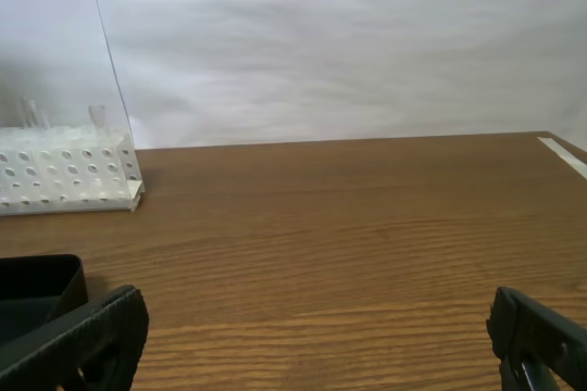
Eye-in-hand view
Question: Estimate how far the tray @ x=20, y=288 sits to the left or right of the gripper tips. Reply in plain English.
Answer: Lining my fingers up with the tray @ x=20, y=288 takes a sideways move of 26.8 centimeters left.

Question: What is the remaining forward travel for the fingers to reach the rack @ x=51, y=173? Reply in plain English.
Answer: Depth-wise, along the approach, the rack @ x=51, y=173 lies in front of the fingers by 29.2 centimeters.

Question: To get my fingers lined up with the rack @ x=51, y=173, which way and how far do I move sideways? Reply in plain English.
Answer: The left/right displacement of the rack @ x=51, y=173 relative to the tool tip is 31.0 centimeters left.

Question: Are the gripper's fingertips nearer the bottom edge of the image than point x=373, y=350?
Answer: No.

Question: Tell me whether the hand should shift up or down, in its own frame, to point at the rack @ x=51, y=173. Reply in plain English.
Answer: In the gripper's own frame, the vertical direction toward the rack @ x=51, y=173 is down.

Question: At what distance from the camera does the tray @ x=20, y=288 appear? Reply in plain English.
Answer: The tray @ x=20, y=288 lies at roughly 31.5 centimeters from the camera.

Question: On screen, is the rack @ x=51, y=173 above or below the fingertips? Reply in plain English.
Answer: The rack @ x=51, y=173 appears above the fingertips in the photo.

